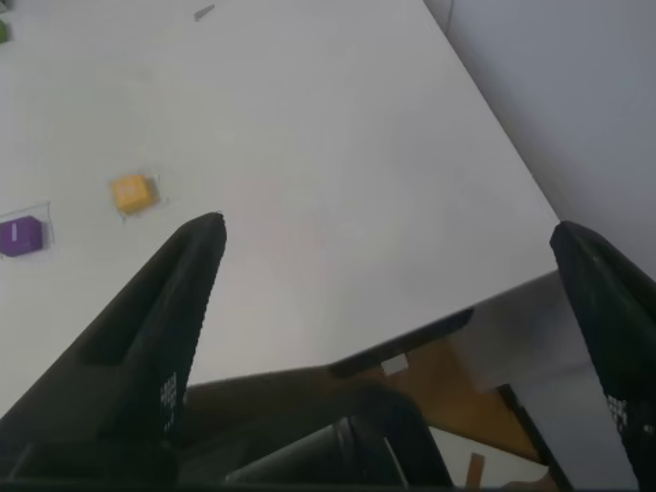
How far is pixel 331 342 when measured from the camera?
14.70 inches

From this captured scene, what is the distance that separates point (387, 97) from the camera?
458 mm

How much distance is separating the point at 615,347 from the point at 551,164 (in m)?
0.382

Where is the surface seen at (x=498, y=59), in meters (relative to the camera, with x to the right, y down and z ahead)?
(0.174, -0.191, 0.444)

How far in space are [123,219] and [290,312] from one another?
0.610 feet

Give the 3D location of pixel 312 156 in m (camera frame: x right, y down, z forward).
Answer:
(-0.015, -0.088, 0.440)

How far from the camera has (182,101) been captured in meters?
0.474

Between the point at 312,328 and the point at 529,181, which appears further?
the point at 529,181

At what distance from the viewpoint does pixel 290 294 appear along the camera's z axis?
391 millimetres

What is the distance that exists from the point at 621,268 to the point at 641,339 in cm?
2.1

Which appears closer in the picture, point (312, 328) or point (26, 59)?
point (312, 328)

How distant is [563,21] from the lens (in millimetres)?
345

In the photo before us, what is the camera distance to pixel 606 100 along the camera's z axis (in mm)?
335

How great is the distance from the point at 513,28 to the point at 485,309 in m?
0.263

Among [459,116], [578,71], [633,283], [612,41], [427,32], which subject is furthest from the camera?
[427,32]

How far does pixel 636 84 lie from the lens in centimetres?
30.4

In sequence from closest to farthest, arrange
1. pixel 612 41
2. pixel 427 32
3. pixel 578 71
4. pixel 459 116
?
pixel 612 41
pixel 578 71
pixel 459 116
pixel 427 32

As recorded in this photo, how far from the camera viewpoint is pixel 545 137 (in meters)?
0.419

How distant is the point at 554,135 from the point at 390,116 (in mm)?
158

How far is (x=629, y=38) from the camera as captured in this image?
29.6 centimetres

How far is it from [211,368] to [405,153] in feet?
0.870

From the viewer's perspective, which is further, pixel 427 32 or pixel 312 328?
pixel 427 32

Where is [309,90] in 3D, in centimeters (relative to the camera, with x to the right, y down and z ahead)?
(-1.9, -16.2, 46.8)
